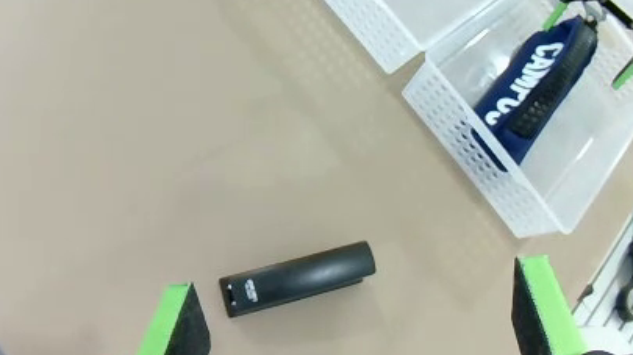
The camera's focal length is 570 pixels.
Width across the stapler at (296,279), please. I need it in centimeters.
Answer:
Approximately 3 cm.
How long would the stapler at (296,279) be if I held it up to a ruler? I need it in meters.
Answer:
Roughly 0.12 m at its longest.
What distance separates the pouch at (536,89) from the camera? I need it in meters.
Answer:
That's 0.51 m.
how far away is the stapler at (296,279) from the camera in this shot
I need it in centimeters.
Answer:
The stapler at (296,279) sits about 42 cm away.
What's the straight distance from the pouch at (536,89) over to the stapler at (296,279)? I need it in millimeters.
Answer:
I'd say 290 mm.
